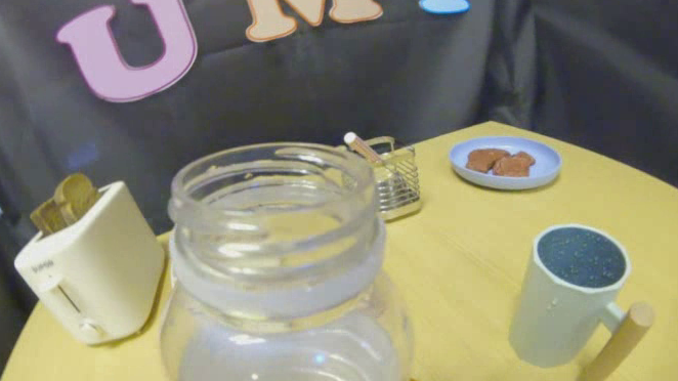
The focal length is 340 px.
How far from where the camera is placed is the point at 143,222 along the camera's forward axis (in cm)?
41.7

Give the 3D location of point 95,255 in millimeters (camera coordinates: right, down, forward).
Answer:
(-249, 68, 274)

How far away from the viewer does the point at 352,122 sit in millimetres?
752

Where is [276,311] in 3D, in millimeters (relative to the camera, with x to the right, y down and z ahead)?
(-13, 28, 63)

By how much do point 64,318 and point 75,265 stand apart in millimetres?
92

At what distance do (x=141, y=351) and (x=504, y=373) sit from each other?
37.5 centimetres

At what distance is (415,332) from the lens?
27.8cm

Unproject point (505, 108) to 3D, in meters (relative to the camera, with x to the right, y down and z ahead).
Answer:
(0.494, -0.295, 0.887)

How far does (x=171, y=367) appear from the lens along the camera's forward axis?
70 millimetres

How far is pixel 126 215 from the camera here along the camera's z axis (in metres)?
0.369

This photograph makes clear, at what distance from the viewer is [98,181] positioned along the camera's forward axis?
1.881 ft

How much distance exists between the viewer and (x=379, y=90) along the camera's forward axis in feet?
2.472

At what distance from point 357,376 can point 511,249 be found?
354 millimetres

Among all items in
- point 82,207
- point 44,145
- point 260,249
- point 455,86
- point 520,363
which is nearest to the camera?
point 260,249

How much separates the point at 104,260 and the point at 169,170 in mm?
386

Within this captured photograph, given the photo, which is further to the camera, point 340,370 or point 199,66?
point 199,66

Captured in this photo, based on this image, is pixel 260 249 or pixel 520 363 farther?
pixel 520 363

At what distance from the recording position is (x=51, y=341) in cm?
30.7

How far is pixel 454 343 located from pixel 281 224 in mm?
269

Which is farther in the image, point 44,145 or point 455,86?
point 455,86

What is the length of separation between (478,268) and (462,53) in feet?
2.341

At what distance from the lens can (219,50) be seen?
1.962 feet

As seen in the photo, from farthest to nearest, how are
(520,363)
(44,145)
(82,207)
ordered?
(44,145) → (82,207) → (520,363)
